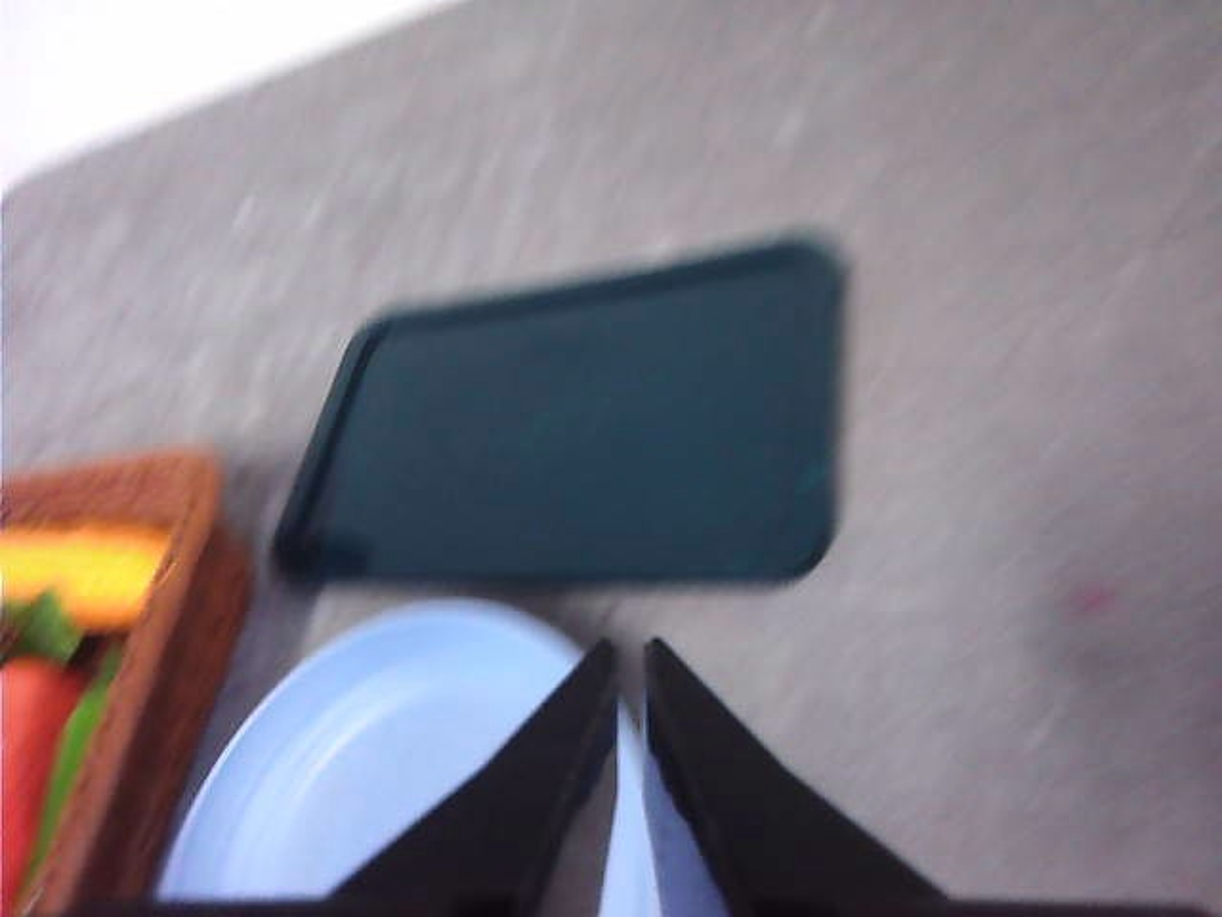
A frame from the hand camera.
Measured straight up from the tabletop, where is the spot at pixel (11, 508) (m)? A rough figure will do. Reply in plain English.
Relative to the tabletop, the height of the spot at pixel (11, 508) is 0.05 m.
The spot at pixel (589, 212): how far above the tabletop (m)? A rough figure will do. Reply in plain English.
Relative to the tabletop, the height of the spot at pixel (589, 212) is 0.00 m.
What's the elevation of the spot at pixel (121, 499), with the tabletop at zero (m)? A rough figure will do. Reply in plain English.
The spot at pixel (121, 499) is 0.05 m above the tabletop.
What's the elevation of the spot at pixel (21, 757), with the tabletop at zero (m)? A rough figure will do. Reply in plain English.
The spot at pixel (21, 757) is 0.04 m above the tabletop.
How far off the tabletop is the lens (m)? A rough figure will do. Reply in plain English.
The camera is 0.27 m above the tabletop.
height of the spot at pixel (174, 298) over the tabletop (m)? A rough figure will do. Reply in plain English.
Measured up from the tabletop, the spot at pixel (174, 298) is at 0.00 m.
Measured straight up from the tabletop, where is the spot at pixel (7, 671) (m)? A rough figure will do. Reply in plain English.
Measured up from the tabletop, the spot at pixel (7, 671) is at 0.05 m.
